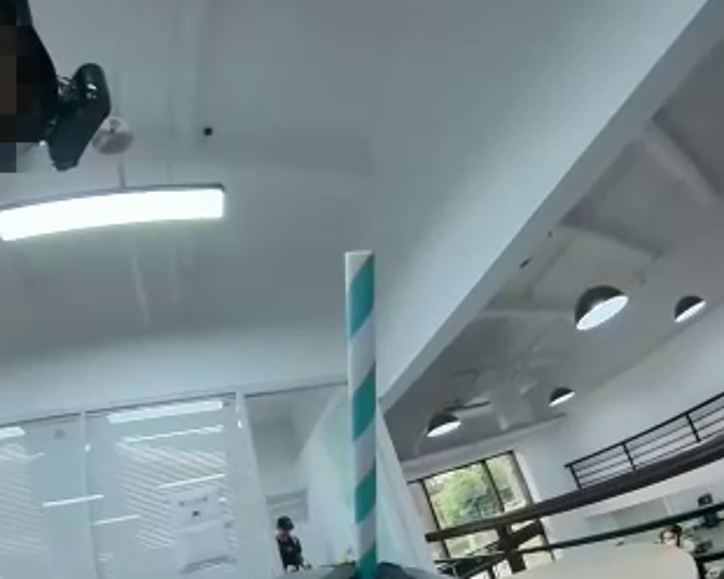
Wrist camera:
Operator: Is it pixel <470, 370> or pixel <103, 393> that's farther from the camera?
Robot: Pixel <470, 370>
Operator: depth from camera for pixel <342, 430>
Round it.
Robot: 2.6 m
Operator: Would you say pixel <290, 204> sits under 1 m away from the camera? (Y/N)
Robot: N
